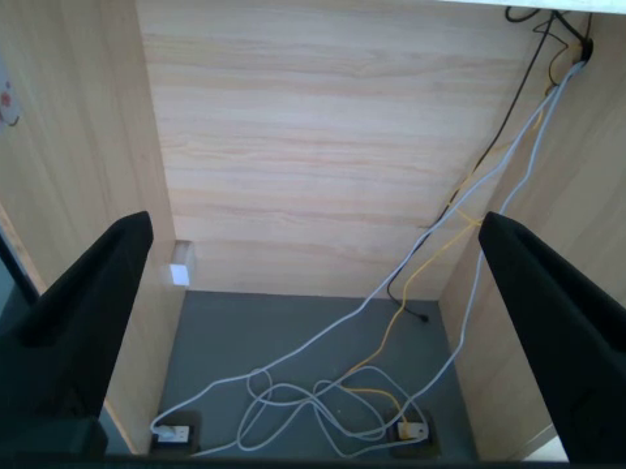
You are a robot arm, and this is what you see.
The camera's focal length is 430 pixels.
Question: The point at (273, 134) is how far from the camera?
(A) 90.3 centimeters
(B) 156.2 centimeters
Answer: (A)

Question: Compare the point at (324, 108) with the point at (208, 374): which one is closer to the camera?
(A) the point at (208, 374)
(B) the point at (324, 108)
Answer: (B)

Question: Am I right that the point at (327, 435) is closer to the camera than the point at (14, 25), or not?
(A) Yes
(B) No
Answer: (B)

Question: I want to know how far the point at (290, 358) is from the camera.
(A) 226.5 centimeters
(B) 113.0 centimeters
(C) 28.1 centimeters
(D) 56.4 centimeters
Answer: (B)

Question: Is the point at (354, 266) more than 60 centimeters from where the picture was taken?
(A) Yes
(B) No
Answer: (A)

